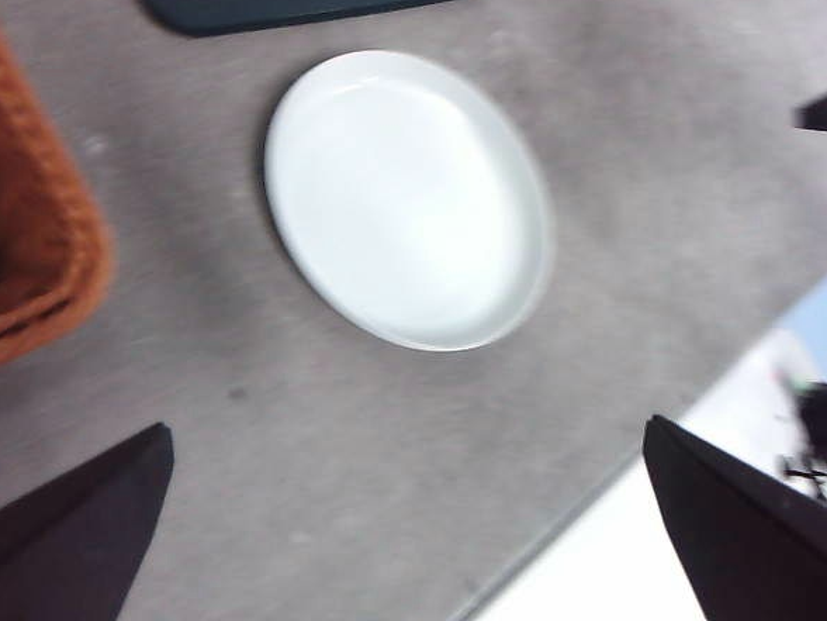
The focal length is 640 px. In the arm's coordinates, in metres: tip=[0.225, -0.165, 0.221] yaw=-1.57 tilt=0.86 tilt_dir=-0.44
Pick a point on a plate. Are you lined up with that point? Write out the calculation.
Plate: pixel (408, 197)
Spot straight below the gripper: (215, 505)
Error right in the image ≈ 0.092 m
Error up in the image ≈ 0.180 m
Image right, in the arm's axes = (cos(yaw), sin(yaw)) = (cos(-1.57), sin(-1.57)) = (0.001, -1.000)
Image up, in the arm's axes = (-sin(yaw), cos(yaw)) = (1.000, 0.001)
Move = error right * image right + error up * image up = 0.092 * (0.001, -1.000) + 0.180 * (1.000, 0.001) = (0.180, -0.092) m
Target = tip + move = (0.225, -0.165) + (0.180, -0.092) = (0.405, -0.257) m
Distance to move = sqrt(0.180^2 + (-0.092)^2) = 0.202 m
Lined up (within 0.02 m)? 0.202 >= 0.02, so no
